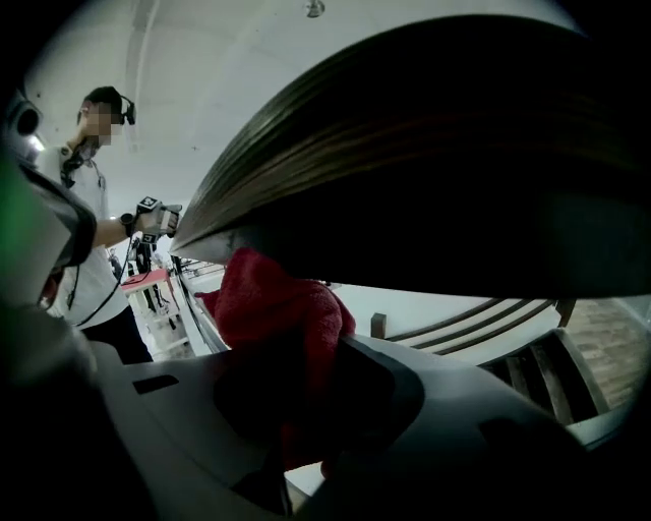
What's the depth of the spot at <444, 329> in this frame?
Roughly 1.289 meters from the viewpoint.

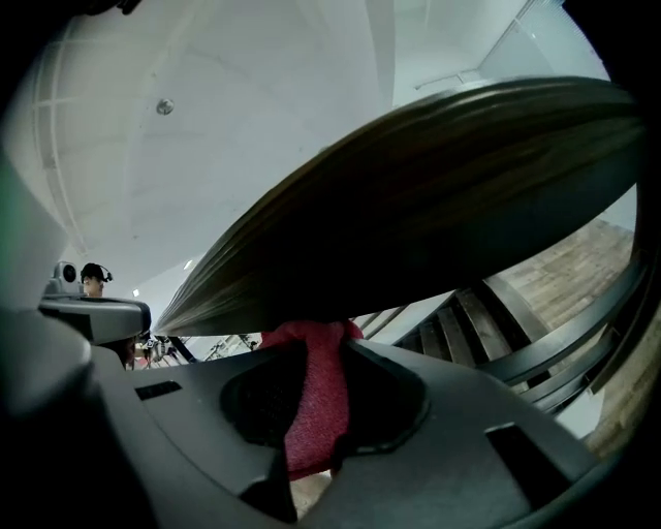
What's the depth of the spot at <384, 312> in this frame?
Roughly 1.858 meters from the viewpoint.

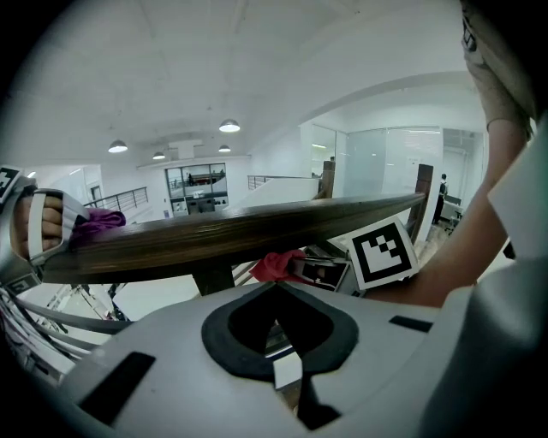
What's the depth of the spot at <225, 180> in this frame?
Roughly 7.207 meters from the viewpoint.

